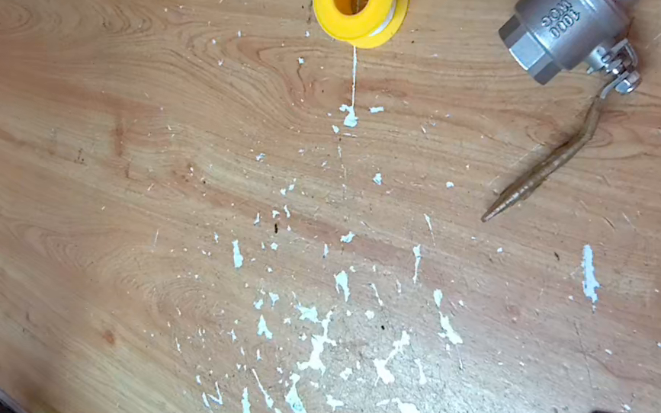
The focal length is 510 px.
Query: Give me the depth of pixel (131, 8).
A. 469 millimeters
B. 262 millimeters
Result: A. 469 millimeters
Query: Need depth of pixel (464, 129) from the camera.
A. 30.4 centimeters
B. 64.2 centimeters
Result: A. 30.4 centimeters
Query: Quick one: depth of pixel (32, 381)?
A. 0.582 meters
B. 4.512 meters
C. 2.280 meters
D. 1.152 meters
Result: A. 0.582 meters
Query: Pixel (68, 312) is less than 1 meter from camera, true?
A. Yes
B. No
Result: A. Yes
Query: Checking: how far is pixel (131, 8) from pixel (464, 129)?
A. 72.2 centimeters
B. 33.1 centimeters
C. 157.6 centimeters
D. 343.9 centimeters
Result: B. 33.1 centimeters
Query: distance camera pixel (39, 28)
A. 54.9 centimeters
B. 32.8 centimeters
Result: A. 54.9 centimeters
